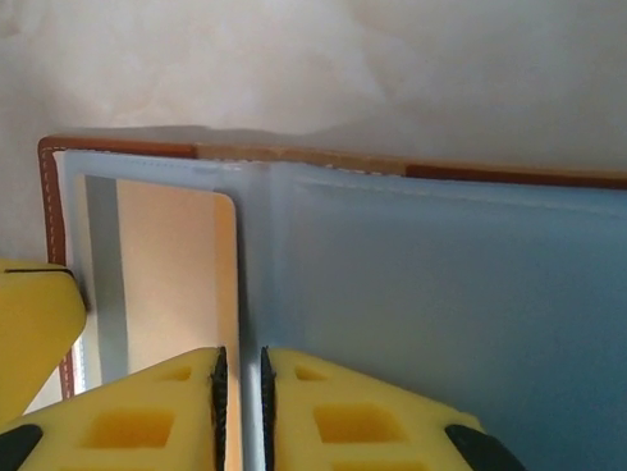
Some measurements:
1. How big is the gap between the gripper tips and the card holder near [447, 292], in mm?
40
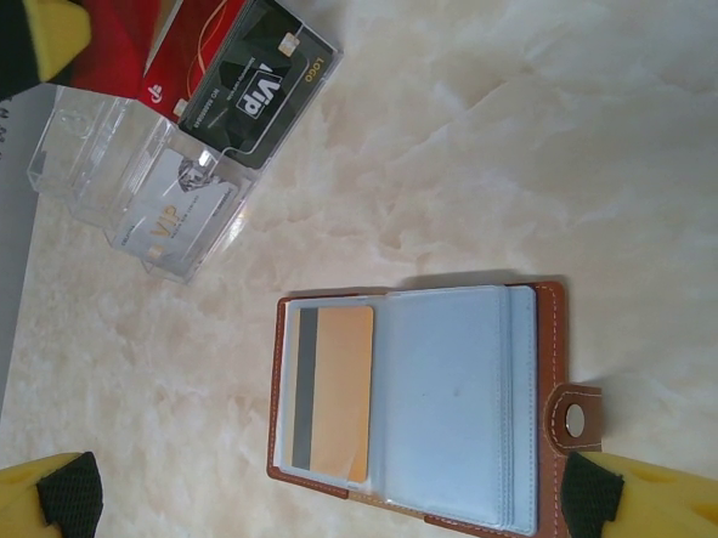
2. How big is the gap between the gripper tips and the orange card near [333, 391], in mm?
152
